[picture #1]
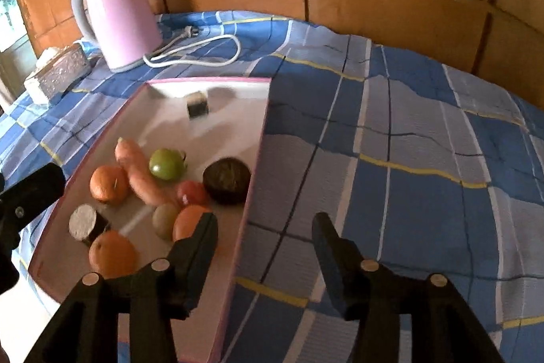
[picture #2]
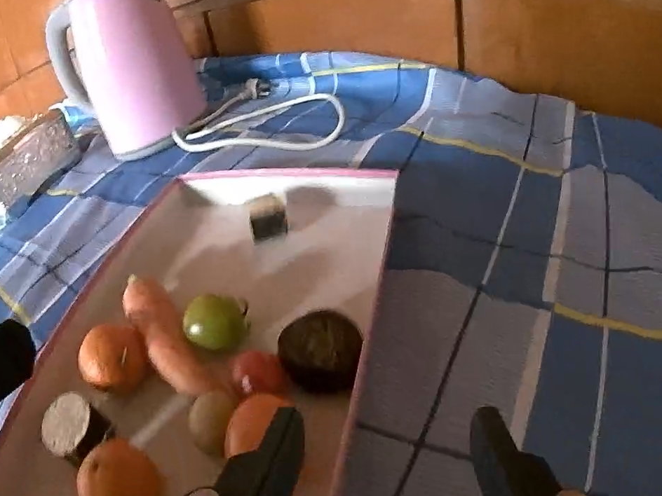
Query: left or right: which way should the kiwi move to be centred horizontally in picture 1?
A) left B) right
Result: B)
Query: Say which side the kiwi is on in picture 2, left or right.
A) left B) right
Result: A)
